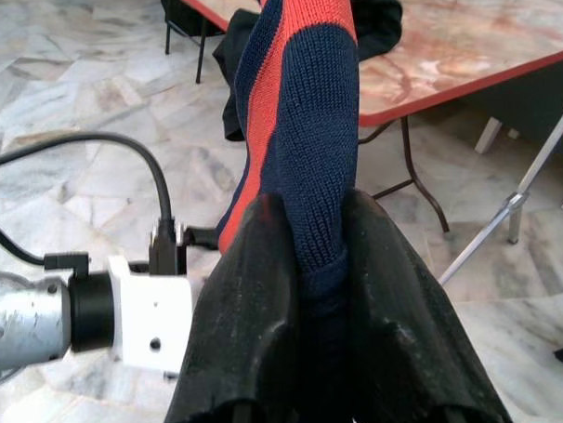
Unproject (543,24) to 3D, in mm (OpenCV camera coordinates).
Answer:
(505, -360, 721)

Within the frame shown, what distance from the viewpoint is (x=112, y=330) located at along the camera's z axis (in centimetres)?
22.8

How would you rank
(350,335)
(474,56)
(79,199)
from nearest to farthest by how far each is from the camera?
(350,335) → (474,56) → (79,199)

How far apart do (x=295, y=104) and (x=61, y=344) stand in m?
0.206

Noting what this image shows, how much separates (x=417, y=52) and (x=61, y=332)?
619 mm

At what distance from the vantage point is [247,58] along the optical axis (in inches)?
4.96

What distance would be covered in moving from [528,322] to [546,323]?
51 mm

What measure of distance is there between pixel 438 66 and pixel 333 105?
0.581 m

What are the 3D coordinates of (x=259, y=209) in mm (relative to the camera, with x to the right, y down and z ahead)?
(-4, 0, 77)

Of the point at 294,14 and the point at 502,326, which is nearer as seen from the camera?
the point at 294,14

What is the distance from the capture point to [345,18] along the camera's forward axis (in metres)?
0.089

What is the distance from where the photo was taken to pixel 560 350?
974 millimetres

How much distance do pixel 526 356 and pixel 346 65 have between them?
45.28 inches

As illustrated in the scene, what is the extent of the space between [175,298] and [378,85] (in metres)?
0.424

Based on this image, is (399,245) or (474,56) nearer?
(399,245)

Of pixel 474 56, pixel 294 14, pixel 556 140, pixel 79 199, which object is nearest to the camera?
pixel 294 14

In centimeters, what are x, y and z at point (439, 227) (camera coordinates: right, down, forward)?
(53.2, 5.3, 126.0)

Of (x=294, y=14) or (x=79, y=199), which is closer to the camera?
(x=294, y=14)

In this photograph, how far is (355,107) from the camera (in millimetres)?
87

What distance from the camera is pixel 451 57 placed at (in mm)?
604

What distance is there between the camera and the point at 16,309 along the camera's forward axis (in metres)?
0.201

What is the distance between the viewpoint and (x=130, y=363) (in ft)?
0.719

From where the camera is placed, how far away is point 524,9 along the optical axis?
772 mm
